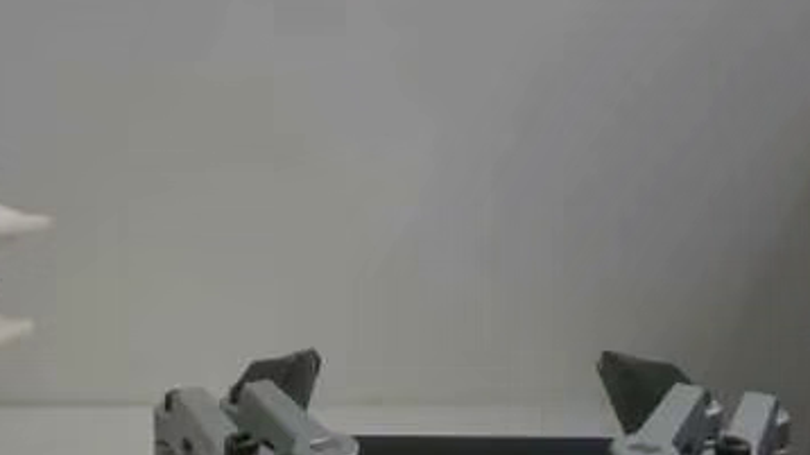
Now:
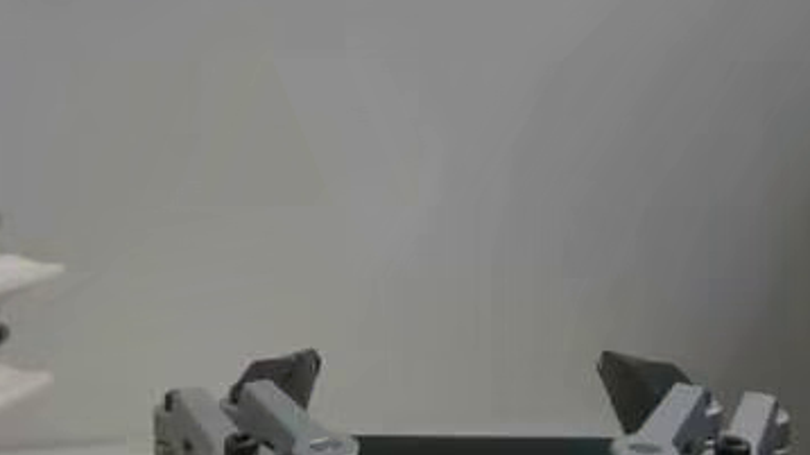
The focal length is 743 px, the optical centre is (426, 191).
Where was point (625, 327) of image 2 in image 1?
[607, 320]
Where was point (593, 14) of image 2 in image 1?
[593, 9]
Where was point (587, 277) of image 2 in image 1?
[572, 269]
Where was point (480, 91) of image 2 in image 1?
[476, 79]
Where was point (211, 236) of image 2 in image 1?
[202, 207]
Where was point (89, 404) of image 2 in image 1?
[73, 364]
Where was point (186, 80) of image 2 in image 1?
[186, 51]
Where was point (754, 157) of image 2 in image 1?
[746, 160]
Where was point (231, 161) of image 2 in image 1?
[226, 134]
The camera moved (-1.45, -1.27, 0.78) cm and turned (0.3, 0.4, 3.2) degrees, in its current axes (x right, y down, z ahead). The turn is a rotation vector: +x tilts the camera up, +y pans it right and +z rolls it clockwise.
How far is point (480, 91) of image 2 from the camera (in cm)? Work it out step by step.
In image 1: (476, 79)
Lens distortion: small
With the camera's turn undone = (476, 79) rotated by (-0.3, -0.4, -3.2) degrees = (465, 81)
Shift in x = 465 - 480 = -15 px
Pixels from centre = 465 - 426 = 39 px
Depth = (focal length × move right - pixels from centre × move ahead) / shift = (743 × (-1.45) - 39 × 0.78) / (-15) = (-1077.35 - 30.42) / (-15) = -1107.77 / (-15) = 73.9 cm
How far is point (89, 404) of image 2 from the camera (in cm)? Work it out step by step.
In image 1: (73, 364)
Lens distortion: small
With the camera's turn undone = (73, 364) rotated by (-0.3, -0.4, -3.2) degrees = (77, 388)
Shift in y = 388 - 404 = -16 px
Pixels from centre = 388 - 191 = 197 px
Depth = (focal length × move down - pixels from centre × move ahead) / shift = (743 × (-1.27) - 197 × 0.78) / (-16) = (-943.61 - 153.66) / (-16) = -1097.27 / (-16) = 68.6 cm
